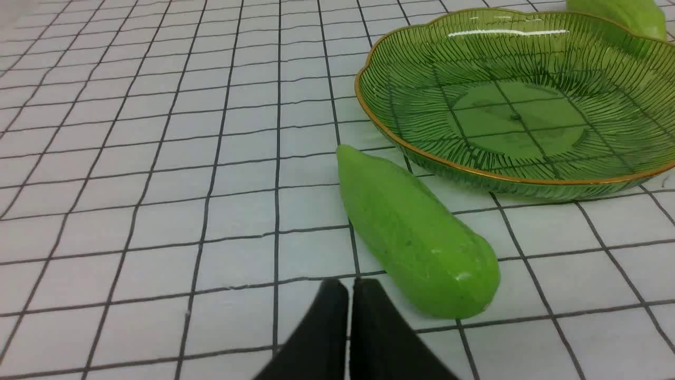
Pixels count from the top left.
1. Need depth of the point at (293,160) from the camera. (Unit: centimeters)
35.7
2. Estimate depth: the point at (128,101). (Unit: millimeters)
437
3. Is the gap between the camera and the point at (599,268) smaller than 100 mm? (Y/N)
N.
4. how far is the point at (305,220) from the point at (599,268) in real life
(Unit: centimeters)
17.4
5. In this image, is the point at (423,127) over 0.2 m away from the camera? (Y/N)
Y.
